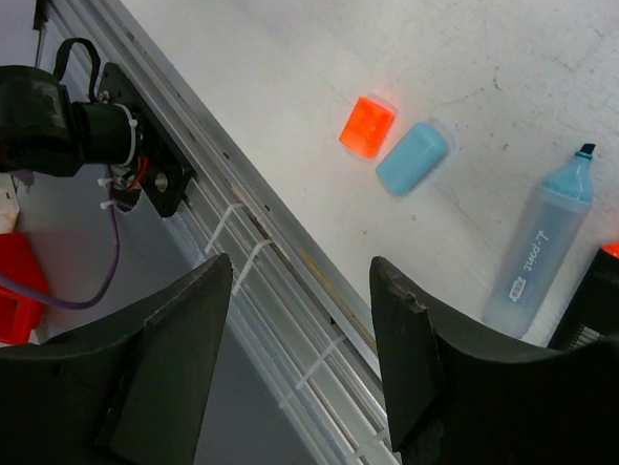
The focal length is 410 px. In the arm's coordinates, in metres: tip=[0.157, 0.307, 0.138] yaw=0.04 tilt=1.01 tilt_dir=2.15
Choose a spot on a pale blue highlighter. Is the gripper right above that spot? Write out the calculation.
Pale blue highlighter: at (536, 255)
Where the gripper would land: (439, 236)
Gap right in the image ≈ 0.056 m
Gap up in the image ≈ -0.004 m
Image right, in the arm's axes = (cos(yaw), sin(yaw)) = (cos(0.04), sin(0.04)) = (0.999, 0.040)
Image up, in the arm's axes = (-sin(yaw), cos(yaw)) = (-0.040, 0.999)
Move = gap right · image right + gap up · image up = 0.056 · (0.999, 0.040) + (-0.004) · (-0.040, 0.999) = (0.056, -0.002) m
Goal = tip + move = (0.157, 0.307) + (0.056, -0.002) = (0.213, 0.305) m
Length of the move = √(0.056² + (-0.002)²) = 0.056 m
Lined up (within 0.02 m)? 0.056 ≥ 0.02, so no
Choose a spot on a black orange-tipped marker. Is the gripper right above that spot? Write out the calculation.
Black orange-tipped marker: at (612, 287)
Where the gripper would land: (439, 236)
Gap right in the image ≈ 0.086 m
Gap up in the image ≈ -0.015 m
Image right, in the arm's axes = (cos(yaw), sin(yaw)) = (cos(0.04), sin(0.04)) = (0.999, 0.040)
Image up, in the arm's axes = (-sin(yaw), cos(yaw)) = (-0.040, 0.999)
Move = gap right · image right + gap up · image up = 0.086 · (0.999, 0.040) + (-0.015) · (-0.040, 0.999) = (0.087, -0.012) m
Goal = tip + move = (0.157, 0.307) + (0.087, -0.012) = (0.244, 0.295) m
Length of the move = √(0.087² + (-0.012)²) = 0.088 m
Lined up (within 0.02 m)? 0.088 ≥ 0.02, so no
